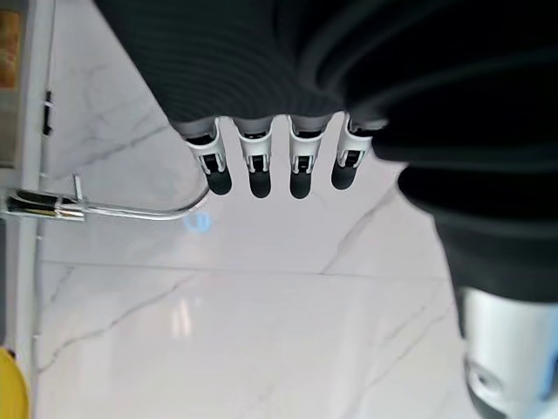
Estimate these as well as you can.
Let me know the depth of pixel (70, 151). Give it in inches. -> Around 18.9 inches.
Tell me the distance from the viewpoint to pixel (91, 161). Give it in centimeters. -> I'd estimate 49.0 centimeters.
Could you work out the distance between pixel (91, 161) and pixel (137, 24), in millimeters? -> approx 535 millimeters
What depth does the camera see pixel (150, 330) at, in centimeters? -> It's 54.0 centimeters away.
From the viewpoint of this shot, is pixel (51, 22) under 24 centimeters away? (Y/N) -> N.
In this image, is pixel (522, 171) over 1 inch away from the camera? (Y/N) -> Y.
